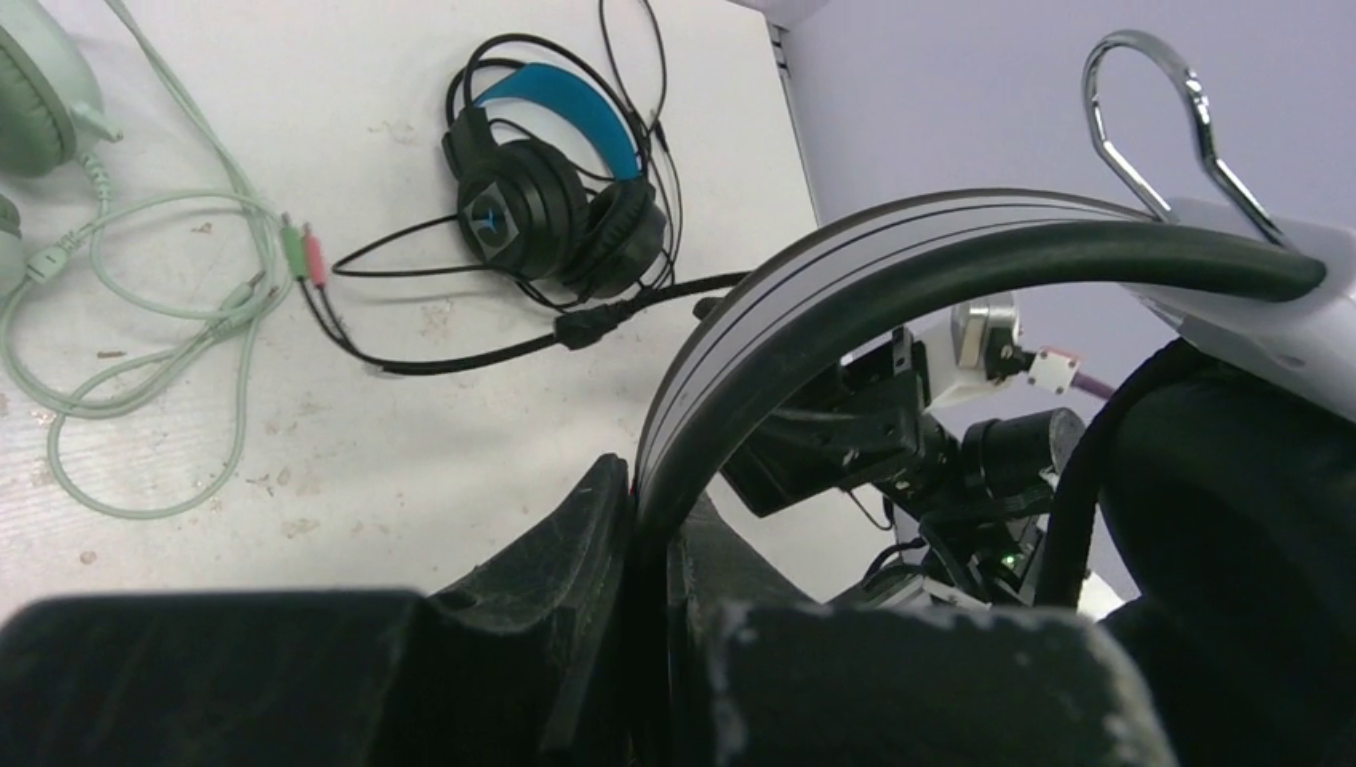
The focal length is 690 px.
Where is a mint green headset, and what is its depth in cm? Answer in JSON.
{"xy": [53, 120], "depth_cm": 32.3}
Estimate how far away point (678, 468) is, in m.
0.10
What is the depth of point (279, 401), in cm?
43.4
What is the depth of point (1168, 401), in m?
0.13
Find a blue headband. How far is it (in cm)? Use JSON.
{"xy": [539, 83], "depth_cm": 57.7}
